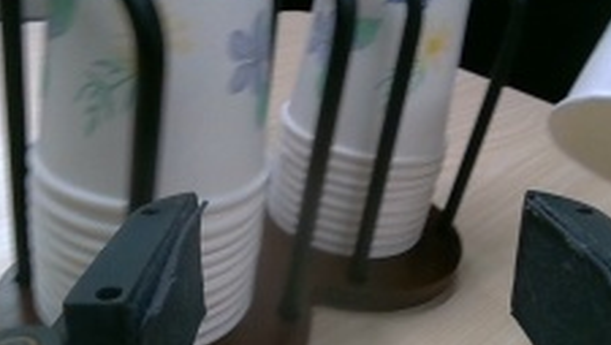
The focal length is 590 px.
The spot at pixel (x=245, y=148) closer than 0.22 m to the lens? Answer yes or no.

Yes.

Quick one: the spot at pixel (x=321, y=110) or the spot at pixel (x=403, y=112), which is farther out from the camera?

The spot at pixel (x=403, y=112).

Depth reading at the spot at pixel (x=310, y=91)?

0.23 m.

